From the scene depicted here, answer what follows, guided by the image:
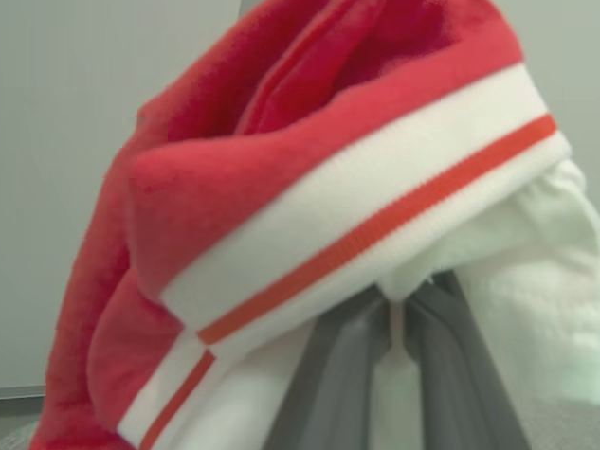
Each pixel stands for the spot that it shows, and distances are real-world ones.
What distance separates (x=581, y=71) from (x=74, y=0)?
0.58 metres

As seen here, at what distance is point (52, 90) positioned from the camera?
1.476ft

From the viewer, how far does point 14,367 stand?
2.035 feet

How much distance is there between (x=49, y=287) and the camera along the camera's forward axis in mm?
569

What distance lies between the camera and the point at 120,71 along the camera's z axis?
1.488 feet

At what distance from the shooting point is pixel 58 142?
0.48 m

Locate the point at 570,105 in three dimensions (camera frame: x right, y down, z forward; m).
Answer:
(0.375, -0.165, 0.584)

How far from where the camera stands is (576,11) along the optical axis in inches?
19.60

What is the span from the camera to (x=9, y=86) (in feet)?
1.45

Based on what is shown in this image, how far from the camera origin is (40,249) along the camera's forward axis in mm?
539

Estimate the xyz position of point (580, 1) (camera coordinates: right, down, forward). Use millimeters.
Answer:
(337, -271, 491)

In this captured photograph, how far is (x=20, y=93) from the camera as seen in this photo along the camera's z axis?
44.5cm

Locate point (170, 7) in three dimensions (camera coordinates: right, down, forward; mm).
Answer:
(-118, -200, 430)
